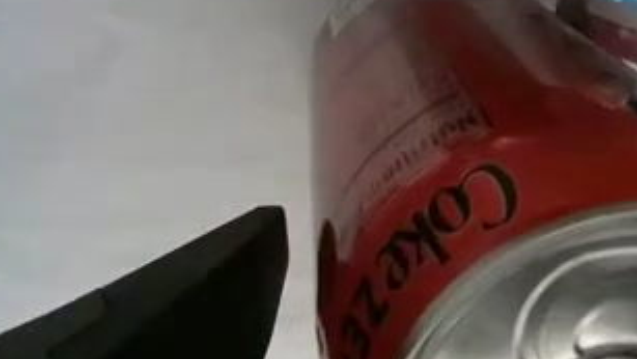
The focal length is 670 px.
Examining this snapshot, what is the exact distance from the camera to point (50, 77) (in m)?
0.184

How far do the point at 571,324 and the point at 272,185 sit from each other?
0.454ft

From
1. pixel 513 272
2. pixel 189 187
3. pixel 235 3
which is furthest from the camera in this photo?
pixel 189 187

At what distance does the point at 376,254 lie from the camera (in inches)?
2.94

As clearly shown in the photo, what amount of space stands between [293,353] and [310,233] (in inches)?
1.82

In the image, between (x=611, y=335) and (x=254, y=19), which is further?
(x=254, y=19)

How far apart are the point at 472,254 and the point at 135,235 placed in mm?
157

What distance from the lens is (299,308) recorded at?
22.2cm

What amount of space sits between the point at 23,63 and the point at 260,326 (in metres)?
0.116

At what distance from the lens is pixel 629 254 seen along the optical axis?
6.4 centimetres

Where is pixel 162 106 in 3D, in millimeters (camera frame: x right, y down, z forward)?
(-40, -20, 188)

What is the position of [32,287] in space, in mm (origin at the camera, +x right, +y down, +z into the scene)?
(-80, 30, 215)

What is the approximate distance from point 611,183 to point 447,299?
0.020 meters

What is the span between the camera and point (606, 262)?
65mm

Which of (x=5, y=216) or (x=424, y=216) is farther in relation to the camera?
(x=5, y=216)

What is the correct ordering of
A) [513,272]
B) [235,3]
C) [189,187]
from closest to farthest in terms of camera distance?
[513,272], [235,3], [189,187]

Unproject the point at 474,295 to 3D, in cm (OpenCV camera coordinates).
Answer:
(1.5, 1.1, 6.6)

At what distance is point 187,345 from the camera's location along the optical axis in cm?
8.1

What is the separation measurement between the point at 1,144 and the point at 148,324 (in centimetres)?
13.8

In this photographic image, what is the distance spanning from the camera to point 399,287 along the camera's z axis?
7.1cm

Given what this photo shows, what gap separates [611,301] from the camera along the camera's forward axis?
0.067 m

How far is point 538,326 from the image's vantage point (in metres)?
0.068

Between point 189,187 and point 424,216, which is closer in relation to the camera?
point 424,216
